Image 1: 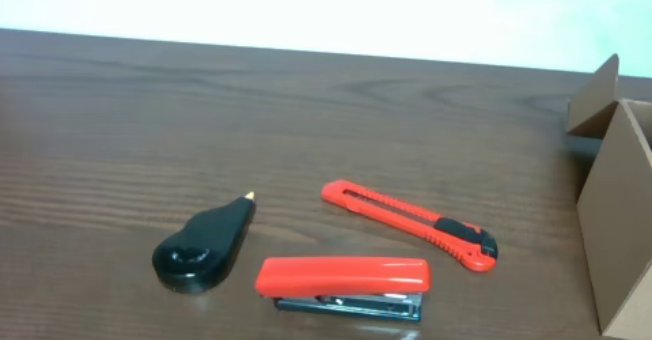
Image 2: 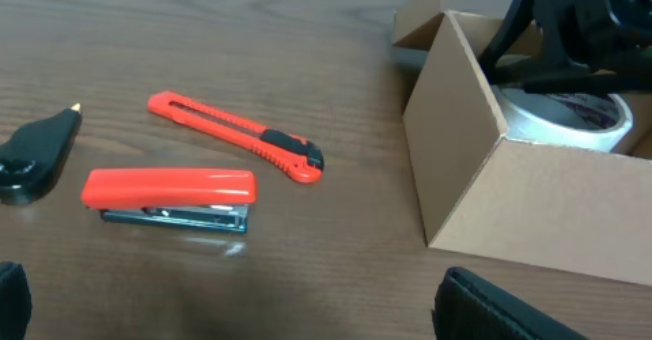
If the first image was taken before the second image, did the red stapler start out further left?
No
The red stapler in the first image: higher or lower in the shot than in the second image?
Lower
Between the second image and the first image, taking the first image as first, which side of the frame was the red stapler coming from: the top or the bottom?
The bottom
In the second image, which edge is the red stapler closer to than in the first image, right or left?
Left
